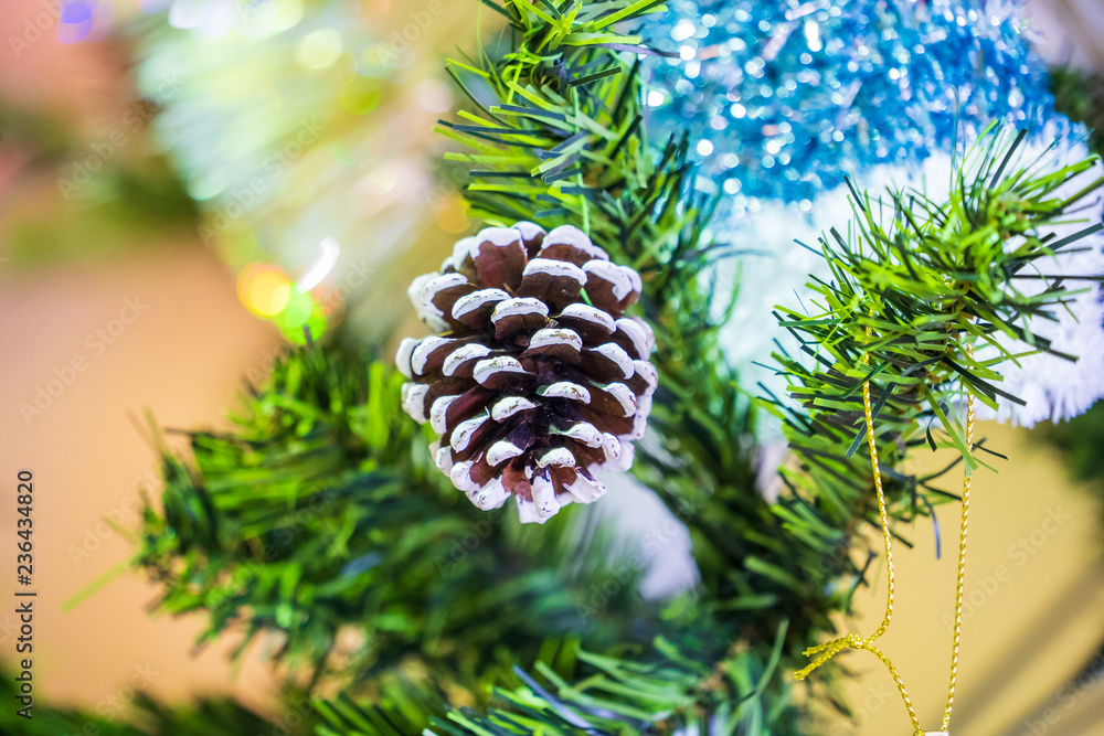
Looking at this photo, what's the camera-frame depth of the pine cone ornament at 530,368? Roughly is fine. around 13cm
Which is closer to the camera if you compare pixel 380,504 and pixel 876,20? pixel 876,20
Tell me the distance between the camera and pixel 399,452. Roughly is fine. around 18cm
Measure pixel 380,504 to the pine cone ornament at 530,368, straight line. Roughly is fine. around 7cm
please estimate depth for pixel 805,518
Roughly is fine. around 15cm
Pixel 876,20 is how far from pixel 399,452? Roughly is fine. around 13cm
